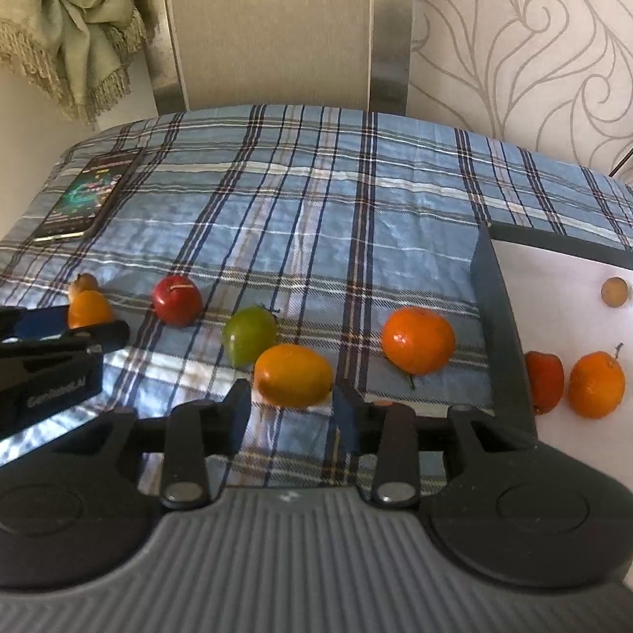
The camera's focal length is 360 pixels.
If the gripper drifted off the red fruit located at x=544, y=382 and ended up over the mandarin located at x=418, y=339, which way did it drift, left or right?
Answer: left
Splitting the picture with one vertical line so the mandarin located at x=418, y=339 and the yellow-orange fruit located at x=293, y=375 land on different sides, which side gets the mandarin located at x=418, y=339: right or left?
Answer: right
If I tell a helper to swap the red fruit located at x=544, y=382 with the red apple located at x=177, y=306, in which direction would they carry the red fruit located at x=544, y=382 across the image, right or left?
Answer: left
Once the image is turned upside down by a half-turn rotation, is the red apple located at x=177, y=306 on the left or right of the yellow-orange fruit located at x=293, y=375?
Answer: right
